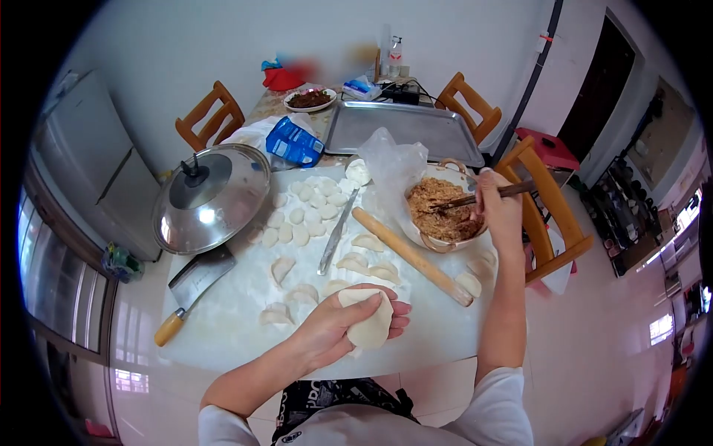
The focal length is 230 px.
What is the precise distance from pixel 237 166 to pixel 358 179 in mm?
273

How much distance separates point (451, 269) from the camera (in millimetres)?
426

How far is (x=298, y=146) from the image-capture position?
1.758 ft

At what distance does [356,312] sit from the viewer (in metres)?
0.240

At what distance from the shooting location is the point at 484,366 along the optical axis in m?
0.296

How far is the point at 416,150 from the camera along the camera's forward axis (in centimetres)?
38.1

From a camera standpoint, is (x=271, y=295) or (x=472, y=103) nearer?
(x=271, y=295)

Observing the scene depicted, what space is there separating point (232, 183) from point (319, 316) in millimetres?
303

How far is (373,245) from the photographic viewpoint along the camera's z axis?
0.426 m

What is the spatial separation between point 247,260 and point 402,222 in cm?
30.6

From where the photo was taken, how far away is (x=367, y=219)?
445 millimetres

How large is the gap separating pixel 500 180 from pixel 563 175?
4.770 feet

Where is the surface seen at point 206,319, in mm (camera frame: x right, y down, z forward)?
(-304, 158, 326)

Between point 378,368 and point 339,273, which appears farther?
point 339,273

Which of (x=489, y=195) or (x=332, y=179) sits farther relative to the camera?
(x=332, y=179)

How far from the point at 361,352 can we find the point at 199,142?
956mm

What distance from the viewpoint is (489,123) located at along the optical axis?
681mm

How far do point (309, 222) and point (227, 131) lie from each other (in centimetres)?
98.8

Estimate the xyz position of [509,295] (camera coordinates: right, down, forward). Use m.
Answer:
(0.195, 0.084, 0.267)

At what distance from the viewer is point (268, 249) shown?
0.419 metres

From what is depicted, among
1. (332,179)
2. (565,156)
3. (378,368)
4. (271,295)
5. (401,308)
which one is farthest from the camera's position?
(565,156)

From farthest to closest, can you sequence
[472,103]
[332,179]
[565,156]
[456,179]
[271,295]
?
[565,156], [472,103], [332,179], [456,179], [271,295]

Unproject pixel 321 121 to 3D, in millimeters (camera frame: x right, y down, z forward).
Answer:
(-163, -394, 711)
